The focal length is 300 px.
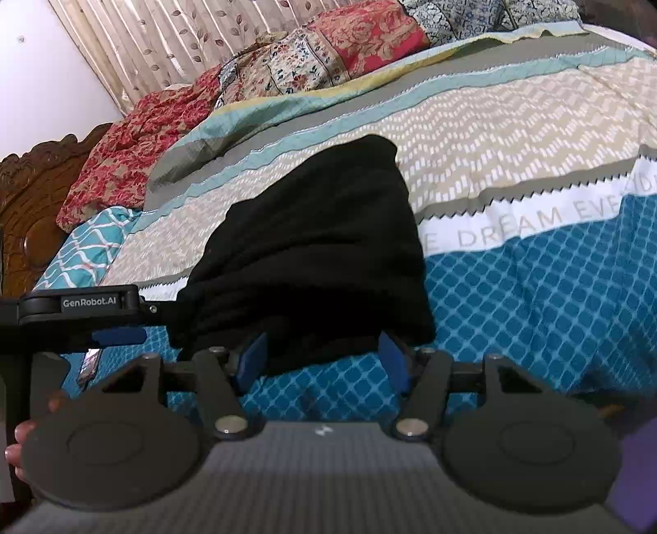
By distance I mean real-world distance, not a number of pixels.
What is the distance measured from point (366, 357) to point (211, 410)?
0.134 m

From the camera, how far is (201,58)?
3.376 ft

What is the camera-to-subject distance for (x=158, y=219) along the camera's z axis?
662 mm

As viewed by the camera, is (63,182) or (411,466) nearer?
(411,466)

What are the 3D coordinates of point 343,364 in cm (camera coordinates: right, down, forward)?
(1.4, 6.3, 18.4)

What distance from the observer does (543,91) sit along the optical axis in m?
0.276

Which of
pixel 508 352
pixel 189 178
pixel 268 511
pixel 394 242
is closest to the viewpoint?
pixel 268 511

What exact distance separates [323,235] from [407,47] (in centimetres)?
64.5

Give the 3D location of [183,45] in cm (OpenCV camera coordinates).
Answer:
(-58.9, -92.7, 98.2)

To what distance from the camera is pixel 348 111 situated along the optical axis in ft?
1.726

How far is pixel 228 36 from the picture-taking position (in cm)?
98.1

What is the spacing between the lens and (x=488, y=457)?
0.137ft

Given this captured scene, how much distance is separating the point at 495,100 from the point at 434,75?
0.193 meters

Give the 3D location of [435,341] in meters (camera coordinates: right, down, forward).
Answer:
(0.066, 0.046, 0.168)

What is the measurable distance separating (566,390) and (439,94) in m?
0.417

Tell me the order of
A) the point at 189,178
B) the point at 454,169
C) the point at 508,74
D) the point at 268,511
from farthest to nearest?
the point at 189,178
the point at 508,74
the point at 454,169
the point at 268,511

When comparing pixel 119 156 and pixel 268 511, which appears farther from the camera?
pixel 119 156

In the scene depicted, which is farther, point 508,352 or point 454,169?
point 454,169

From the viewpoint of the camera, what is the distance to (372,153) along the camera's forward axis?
25.9cm

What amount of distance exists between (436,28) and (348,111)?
0.357 meters

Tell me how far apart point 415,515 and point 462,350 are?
14.0 cm

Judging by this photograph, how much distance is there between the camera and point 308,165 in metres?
0.261

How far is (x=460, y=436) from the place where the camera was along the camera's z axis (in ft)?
0.161
